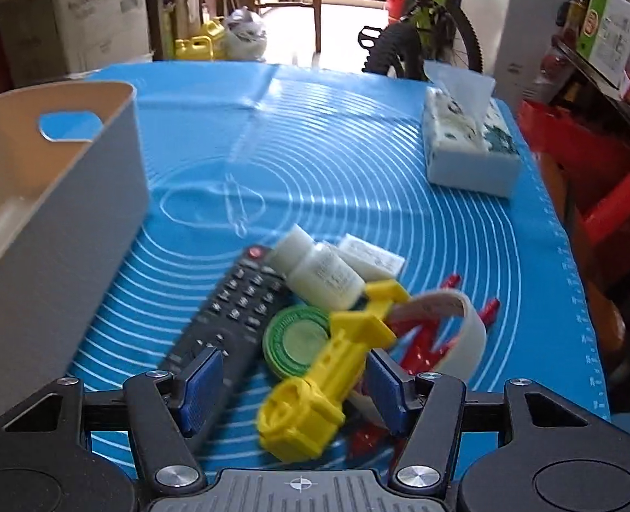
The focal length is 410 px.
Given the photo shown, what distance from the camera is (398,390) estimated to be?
0.324ft

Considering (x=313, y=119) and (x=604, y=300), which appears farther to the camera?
(x=604, y=300)

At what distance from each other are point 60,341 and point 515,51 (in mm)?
1519

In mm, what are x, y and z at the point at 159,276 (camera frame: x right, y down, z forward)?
(-121, 16, 304)

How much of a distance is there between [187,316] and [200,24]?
1.70 m

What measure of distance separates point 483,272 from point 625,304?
1.802 ft

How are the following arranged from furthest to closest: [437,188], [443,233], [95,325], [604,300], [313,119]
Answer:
[604,300], [313,119], [437,188], [443,233], [95,325]

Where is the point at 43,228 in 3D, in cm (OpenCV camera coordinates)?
(-14.7, -1.6, 18.6)

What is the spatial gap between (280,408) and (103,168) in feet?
0.62

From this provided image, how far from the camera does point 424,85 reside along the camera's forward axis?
571mm

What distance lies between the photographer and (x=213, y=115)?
47.8cm

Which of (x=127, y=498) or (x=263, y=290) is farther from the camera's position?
(x=263, y=290)

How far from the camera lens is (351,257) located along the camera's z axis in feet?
0.91

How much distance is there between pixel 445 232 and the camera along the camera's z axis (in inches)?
13.80

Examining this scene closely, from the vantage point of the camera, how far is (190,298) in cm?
29.1

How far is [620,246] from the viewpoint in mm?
676

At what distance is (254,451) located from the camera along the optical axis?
0.713 feet
